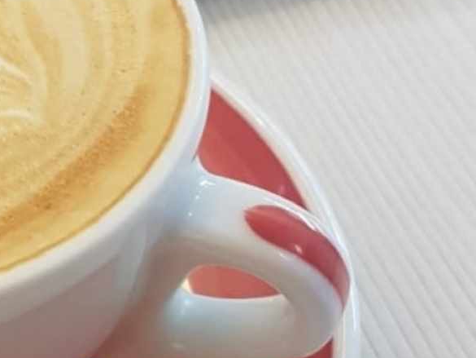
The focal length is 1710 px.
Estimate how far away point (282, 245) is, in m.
0.256
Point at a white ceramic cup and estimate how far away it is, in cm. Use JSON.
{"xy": [6, 307], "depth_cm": 24.3}
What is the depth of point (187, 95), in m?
0.265
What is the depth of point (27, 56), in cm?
27.8
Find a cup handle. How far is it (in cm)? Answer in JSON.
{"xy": [246, 248], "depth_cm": 25.7}
